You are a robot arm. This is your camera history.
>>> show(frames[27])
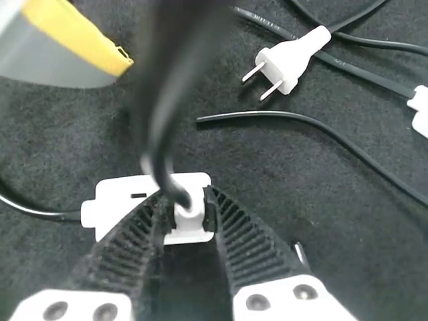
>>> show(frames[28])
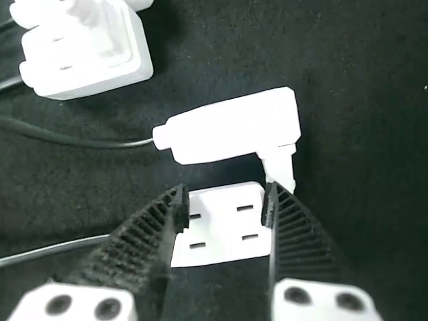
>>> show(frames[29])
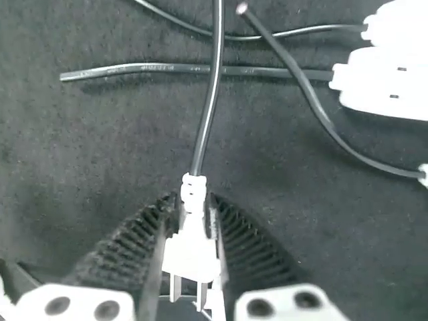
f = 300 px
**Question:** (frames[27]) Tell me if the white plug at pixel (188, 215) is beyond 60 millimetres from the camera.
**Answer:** yes

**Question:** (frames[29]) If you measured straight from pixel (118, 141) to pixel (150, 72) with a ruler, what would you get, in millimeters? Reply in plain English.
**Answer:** They're about 44 millimetres apart.

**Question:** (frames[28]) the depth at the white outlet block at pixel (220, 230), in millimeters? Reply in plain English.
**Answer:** 131 millimetres, roughly.

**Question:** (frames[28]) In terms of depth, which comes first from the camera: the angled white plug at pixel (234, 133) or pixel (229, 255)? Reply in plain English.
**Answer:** The angled white plug at pixel (234, 133) is in front.

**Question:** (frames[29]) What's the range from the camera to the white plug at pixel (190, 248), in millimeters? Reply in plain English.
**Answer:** Somewhere near 127 millimetres.

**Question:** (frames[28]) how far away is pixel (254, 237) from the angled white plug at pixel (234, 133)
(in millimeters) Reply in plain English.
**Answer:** About 49 millimetres apart.

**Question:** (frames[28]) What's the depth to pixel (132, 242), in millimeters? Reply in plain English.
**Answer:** 97 millimetres, roughly.

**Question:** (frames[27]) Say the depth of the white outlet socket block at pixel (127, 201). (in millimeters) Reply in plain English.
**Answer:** Around 123 millimetres.

